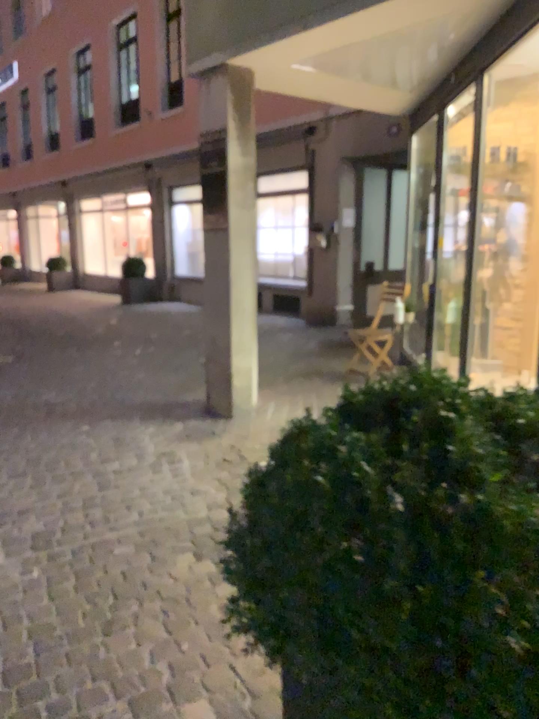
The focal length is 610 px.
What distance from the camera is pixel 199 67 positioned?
420cm

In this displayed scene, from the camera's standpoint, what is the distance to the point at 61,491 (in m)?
3.17

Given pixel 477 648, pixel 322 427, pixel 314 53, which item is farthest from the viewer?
pixel 314 53

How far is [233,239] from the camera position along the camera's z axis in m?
4.20

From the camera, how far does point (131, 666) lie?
186 centimetres

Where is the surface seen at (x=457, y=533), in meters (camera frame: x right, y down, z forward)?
(0.28, 0.27, 0.89)

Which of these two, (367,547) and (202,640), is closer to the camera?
(367,547)

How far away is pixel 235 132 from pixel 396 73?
3.89 feet

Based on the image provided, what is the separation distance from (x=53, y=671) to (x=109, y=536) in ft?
2.72

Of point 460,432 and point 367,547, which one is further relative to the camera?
point 460,432

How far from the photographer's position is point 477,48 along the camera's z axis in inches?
139

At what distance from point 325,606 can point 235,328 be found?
11.1 feet

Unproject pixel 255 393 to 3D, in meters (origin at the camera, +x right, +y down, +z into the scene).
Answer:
(-0.10, 0.32, 4.69)

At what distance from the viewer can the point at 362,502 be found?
102cm

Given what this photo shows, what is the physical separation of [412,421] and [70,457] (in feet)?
9.69

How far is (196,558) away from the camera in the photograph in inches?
96.6

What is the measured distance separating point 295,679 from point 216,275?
3.48m

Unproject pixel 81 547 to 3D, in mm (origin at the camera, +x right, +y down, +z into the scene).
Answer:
(-800, 838, 2592)

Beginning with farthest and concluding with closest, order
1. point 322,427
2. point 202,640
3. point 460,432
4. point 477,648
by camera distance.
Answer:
point 202,640 → point 322,427 → point 460,432 → point 477,648

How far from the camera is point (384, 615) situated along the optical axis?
0.89m

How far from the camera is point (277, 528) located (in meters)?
1.13

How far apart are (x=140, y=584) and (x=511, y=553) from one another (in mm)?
1750

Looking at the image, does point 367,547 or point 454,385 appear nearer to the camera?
point 367,547
